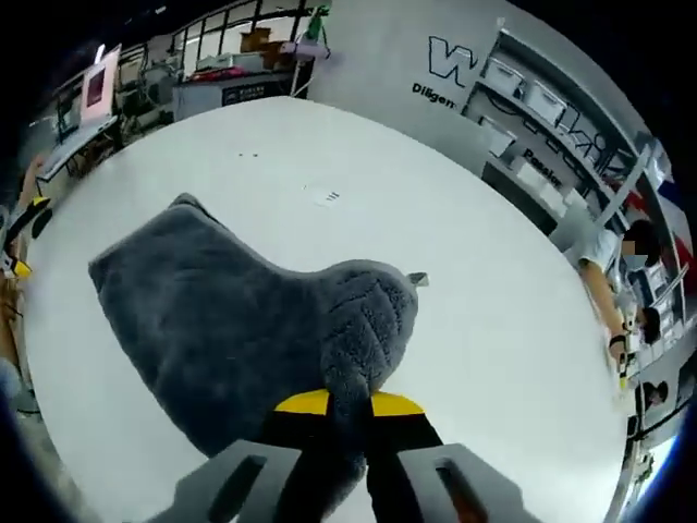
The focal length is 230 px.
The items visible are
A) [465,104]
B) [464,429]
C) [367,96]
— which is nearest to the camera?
[464,429]

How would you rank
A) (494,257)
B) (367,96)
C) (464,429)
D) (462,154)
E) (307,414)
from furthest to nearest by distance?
(367,96), (462,154), (494,257), (464,429), (307,414)

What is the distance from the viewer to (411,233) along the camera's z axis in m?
0.349

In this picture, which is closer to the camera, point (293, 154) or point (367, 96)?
point (293, 154)

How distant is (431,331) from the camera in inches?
10.03

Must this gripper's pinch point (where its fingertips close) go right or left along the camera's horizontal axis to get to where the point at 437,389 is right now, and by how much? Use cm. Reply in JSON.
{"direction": "right", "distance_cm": 8.3}

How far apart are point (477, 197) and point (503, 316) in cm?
37.3

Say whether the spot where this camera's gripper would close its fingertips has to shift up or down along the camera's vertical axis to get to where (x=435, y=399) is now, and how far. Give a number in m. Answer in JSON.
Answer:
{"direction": "down", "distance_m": 0.073}

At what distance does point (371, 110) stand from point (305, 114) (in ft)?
6.041

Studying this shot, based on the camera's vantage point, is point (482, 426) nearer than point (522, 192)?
Yes

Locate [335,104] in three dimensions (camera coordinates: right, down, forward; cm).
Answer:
(-15.2, -192.4, 199.6)

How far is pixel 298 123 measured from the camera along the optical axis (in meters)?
0.542

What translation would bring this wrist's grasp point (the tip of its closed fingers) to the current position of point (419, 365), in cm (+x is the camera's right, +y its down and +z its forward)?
(6.4, 3.9, 9.9)

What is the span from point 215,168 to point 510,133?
2.068 metres

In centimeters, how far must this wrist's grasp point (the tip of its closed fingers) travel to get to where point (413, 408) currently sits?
4.6

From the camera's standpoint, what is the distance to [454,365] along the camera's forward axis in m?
0.235

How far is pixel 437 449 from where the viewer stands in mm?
54

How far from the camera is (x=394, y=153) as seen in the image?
1.776 feet

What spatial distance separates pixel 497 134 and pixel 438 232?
1.801 m

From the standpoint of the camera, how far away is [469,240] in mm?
388

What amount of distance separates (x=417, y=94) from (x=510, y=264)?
2186mm

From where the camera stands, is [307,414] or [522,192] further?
[522,192]

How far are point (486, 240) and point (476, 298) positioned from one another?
174 millimetres

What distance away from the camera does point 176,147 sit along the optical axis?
37.3cm

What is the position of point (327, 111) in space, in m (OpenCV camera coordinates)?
(-0.083, -0.613, 0.679)

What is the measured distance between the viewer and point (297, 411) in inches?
3.17

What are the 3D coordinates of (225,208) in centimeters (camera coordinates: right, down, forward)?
(-18.0, -10.1, 28.9)
